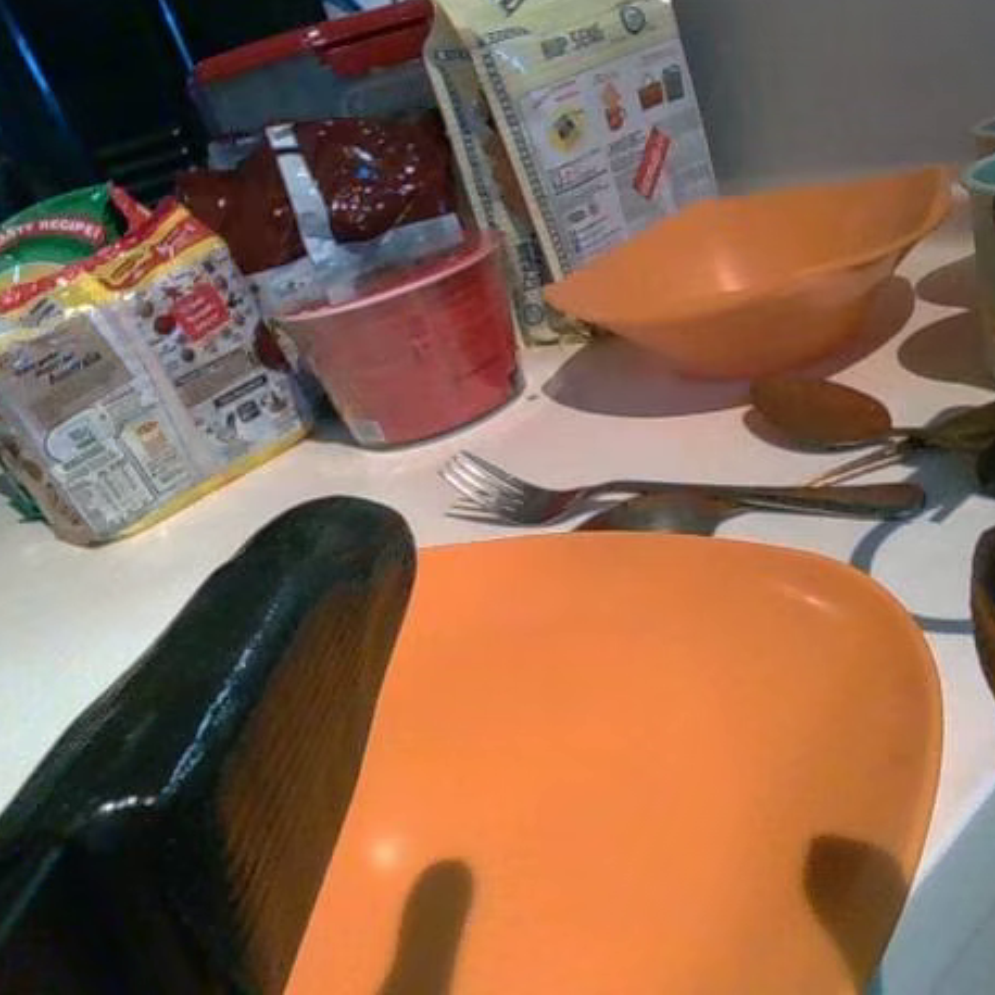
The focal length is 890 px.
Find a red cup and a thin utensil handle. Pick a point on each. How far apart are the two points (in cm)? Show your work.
Red cup: at (416, 359), depth: about 43.2 cm
Thin utensil handle: at (859, 500), depth: about 29.1 cm
Difference in the image plane: about 18.9 cm
Depth difference = 43.2 - 29.1 = 14.1 cm
Total distance = sqrt(difference in the image plane^2 + depth difference^2) = sqrt(18.9^2 + 14.1^2) = 23.6 cm
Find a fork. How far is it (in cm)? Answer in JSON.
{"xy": [492, 494], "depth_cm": 35.5}
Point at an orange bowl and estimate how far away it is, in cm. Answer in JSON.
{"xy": [650, 772], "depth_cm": 20.6}
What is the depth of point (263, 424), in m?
0.493
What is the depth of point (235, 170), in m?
0.500
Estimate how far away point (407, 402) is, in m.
0.443
